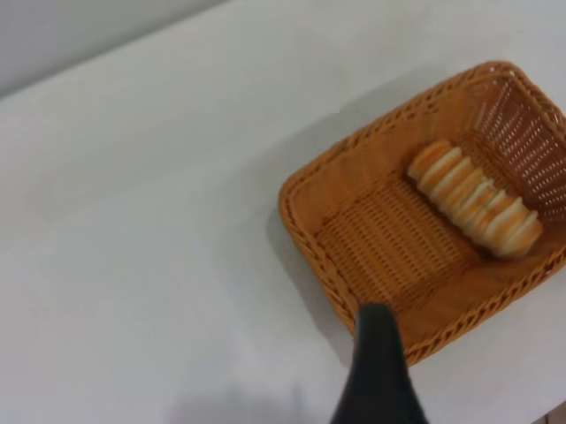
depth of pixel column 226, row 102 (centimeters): 64.1
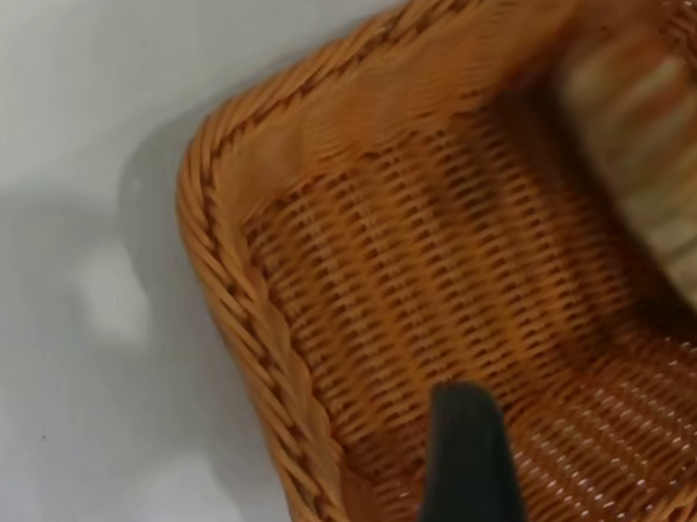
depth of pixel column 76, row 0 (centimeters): 38.5
